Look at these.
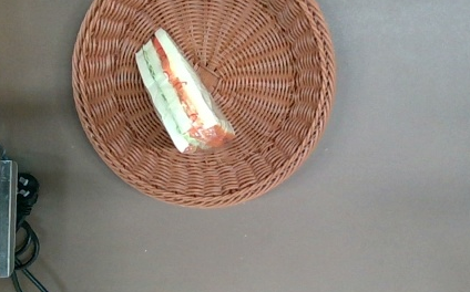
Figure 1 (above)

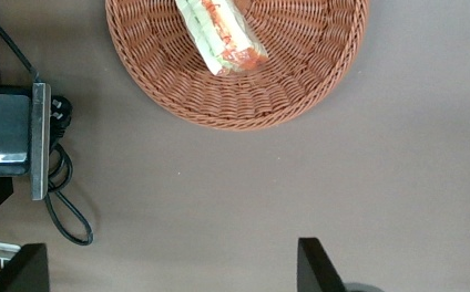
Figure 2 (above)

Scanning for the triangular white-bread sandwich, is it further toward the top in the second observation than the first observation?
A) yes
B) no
A)

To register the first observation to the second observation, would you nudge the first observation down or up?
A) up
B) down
A)

